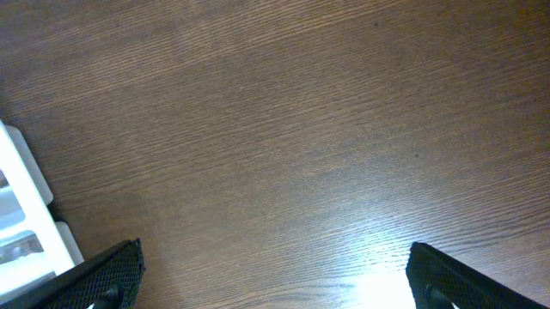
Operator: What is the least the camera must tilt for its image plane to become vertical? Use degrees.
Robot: 84
